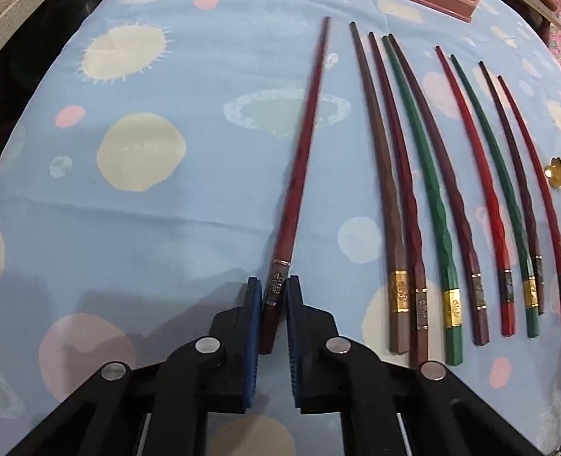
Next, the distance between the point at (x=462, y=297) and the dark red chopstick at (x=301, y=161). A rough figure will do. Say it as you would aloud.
twelve centimetres

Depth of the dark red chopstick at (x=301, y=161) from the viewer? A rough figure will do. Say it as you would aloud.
sixteen centimetres

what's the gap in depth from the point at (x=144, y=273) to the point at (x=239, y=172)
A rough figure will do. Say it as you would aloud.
two centimetres

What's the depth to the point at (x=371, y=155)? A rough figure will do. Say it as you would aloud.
seventeen centimetres

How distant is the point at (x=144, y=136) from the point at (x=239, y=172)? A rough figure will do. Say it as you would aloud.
six centimetres

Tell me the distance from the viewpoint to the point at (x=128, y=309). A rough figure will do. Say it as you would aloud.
twelve centimetres

